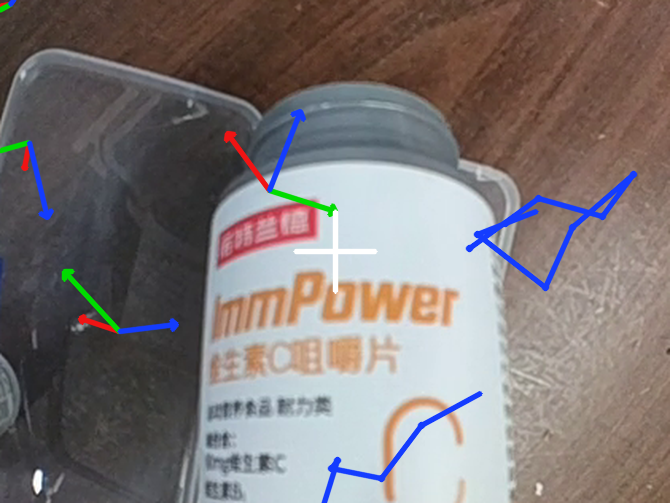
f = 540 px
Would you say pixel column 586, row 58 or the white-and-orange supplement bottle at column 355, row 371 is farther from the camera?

Pixel column 586, row 58

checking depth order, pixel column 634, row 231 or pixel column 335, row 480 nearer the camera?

Pixel column 335, row 480

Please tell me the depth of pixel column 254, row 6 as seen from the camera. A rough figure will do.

6 in

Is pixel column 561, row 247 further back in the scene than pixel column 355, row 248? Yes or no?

Yes

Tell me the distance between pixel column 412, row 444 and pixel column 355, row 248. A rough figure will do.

1 in

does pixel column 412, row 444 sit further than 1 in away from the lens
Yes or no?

Yes

